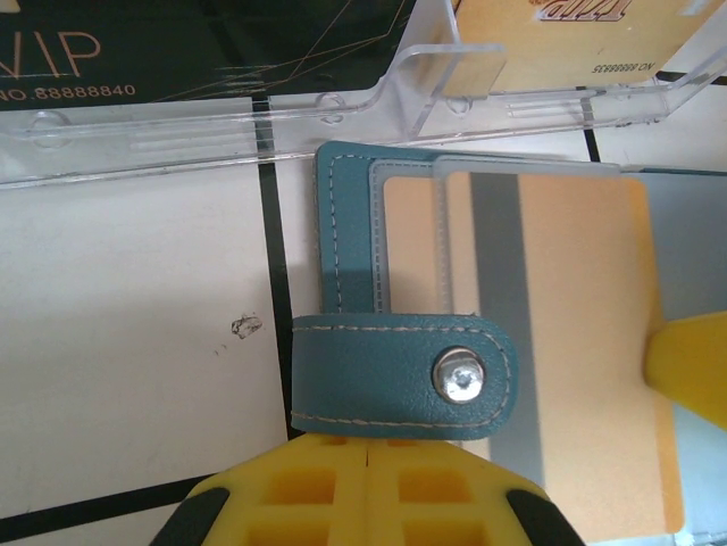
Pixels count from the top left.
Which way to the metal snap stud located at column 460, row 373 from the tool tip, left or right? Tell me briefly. Right, no doubt.
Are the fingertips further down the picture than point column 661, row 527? No.
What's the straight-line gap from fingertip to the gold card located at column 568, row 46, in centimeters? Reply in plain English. About 11.2 centimeters from the gold card located at column 568, row 46.
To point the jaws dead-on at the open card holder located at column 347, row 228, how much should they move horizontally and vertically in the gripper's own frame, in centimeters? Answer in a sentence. That's 0.5 centimeters to the left and 3.7 centimeters up.
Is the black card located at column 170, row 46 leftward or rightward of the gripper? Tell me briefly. Left, no doubt.
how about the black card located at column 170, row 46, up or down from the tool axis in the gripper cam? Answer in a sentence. Go up.
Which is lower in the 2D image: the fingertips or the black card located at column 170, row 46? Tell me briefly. In the 2D image, the fingertips appear lower than the black card located at column 170, row 46.
